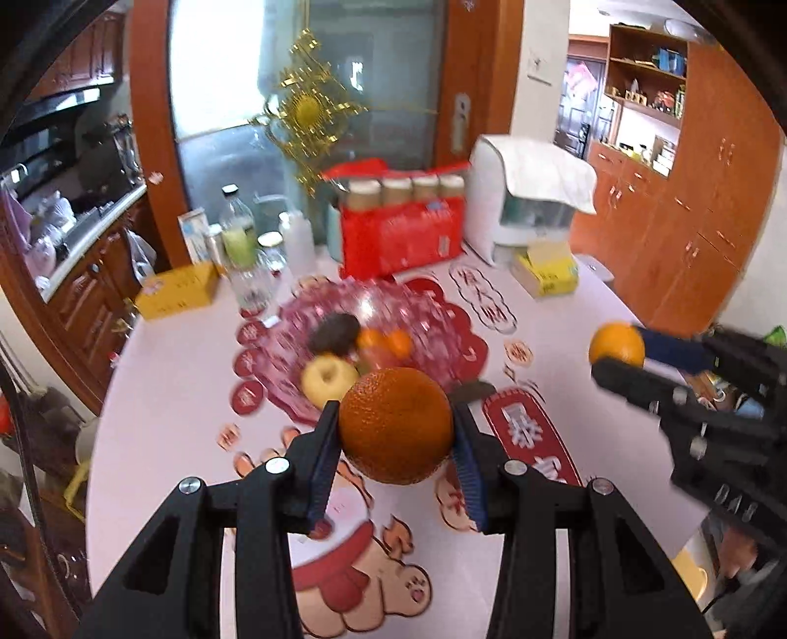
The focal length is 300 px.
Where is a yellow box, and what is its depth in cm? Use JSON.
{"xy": [173, 291], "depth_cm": 49.1}
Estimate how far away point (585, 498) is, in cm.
6.2
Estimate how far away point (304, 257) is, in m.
0.60
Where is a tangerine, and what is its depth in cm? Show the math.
Pixel: (394, 416)
Edges: (339, 433), (452, 420)
Apparent span = sqrt((452 - 339)^2 + (433 - 420)^2) = 114 px
Real span ≈ 3.9 cm
Distance from the camera = focal length * real span / apparent span = 300 * 3.9 / 114 = 10.3 cm
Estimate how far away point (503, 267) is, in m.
0.67
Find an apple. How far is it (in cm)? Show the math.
Pixel: (326, 378)
Edges: (309, 400), (343, 359)
Apparent span = sqrt((343 - 309)^2 + (400 - 359)^2) = 53 px
Real span ≈ 6.5 cm
Distance from the camera = focal length * real span / apparent span = 300 * 6.5 / 53 = 36.8 cm
